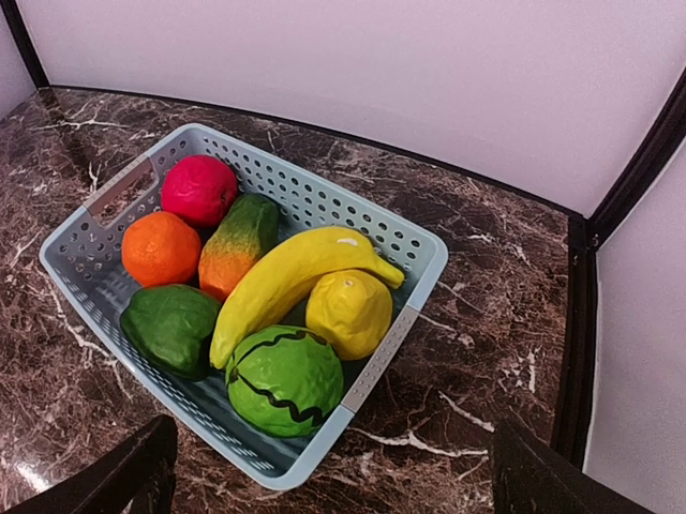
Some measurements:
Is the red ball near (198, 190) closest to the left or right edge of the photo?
left
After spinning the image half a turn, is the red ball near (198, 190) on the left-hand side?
no
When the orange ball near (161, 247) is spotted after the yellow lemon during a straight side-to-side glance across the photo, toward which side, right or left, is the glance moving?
left
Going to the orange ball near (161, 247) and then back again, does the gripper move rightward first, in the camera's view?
no
